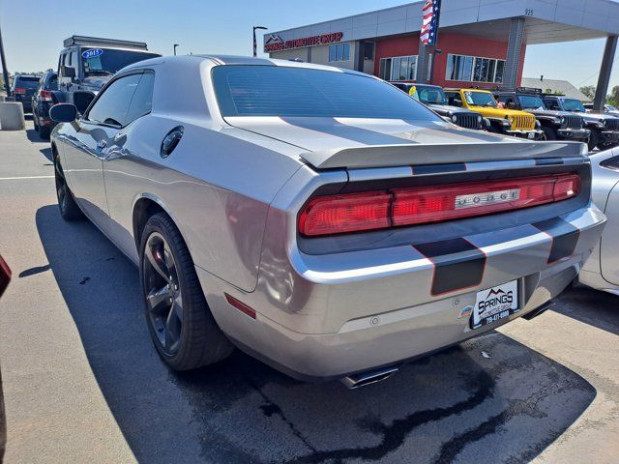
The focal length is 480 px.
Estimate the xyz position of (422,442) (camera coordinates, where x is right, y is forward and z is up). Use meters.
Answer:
(0.50, 2.11, -0.93)

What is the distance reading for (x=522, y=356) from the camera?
114 inches

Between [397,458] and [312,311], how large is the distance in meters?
0.89

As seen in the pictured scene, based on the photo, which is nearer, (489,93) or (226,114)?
(226,114)

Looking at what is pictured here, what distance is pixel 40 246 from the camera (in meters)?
4.52

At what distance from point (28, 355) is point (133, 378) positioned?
0.68m

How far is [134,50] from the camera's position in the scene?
11.7 m

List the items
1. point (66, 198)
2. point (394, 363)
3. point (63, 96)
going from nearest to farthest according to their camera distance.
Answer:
point (394, 363), point (66, 198), point (63, 96)

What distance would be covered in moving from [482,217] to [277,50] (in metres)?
43.9

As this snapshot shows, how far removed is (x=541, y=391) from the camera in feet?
8.32

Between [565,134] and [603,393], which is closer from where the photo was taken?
[603,393]

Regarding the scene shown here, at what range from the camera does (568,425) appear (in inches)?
89.2

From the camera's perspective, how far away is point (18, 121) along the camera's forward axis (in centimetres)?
1620

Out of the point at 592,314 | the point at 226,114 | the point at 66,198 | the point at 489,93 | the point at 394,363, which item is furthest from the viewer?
the point at 489,93

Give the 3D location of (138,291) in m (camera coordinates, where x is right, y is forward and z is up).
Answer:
(-1.27, 3.56, -0.44)

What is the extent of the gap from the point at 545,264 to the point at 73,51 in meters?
12.5

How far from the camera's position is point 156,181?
2.42 m

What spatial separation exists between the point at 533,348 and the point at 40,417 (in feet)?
9.03

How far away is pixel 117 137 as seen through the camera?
10.0ft

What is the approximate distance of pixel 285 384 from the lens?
250 centimetres

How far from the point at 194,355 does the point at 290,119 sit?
4.14ft

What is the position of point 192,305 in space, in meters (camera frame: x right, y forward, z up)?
(-0.53, 2.19, -0.34)

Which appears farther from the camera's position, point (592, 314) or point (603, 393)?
point (592, 314)
